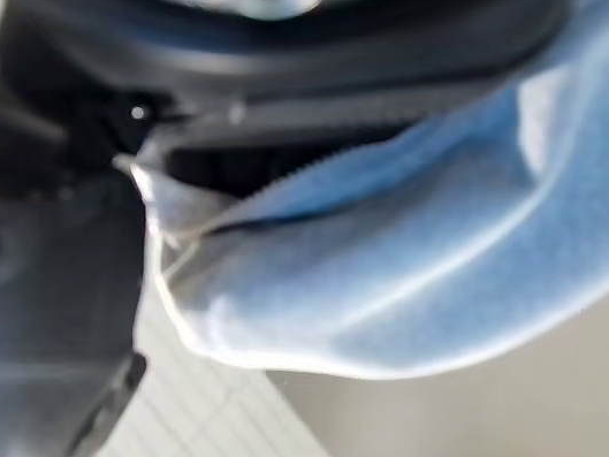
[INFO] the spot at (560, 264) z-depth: 9.5 centimetres
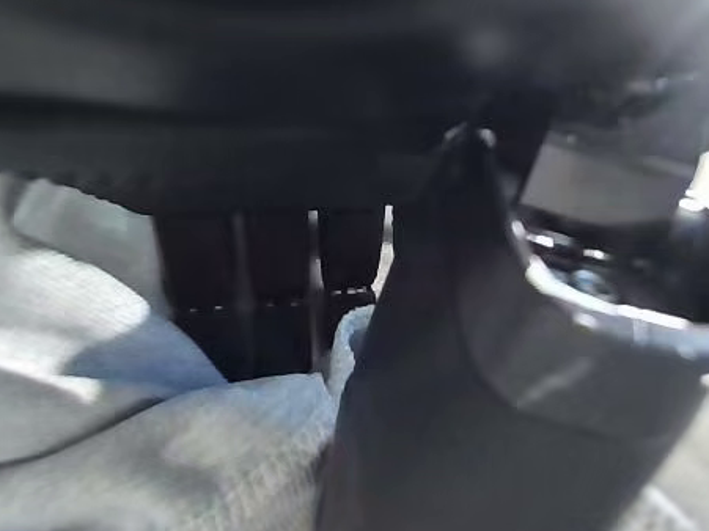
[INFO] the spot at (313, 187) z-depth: 8.2 centimetres
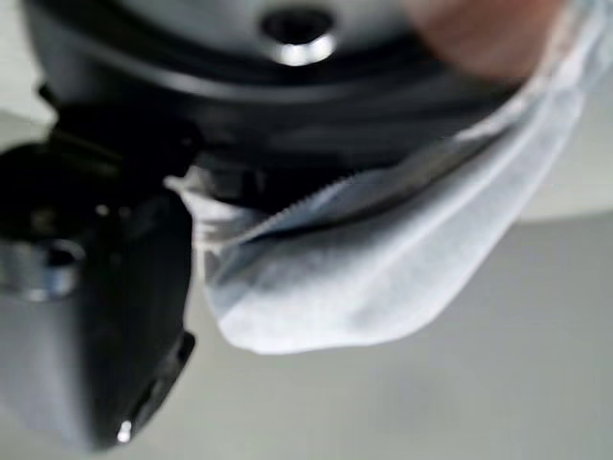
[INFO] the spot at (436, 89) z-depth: 6.4 centimetres
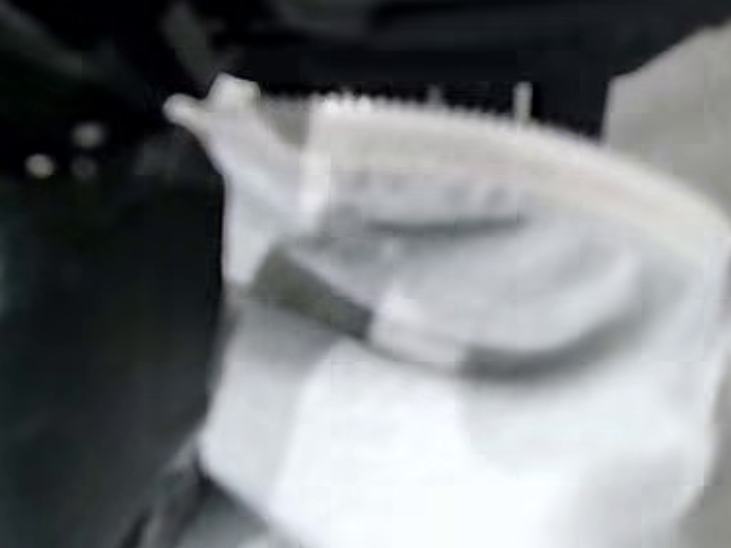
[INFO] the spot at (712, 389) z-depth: 10.8 centimetres
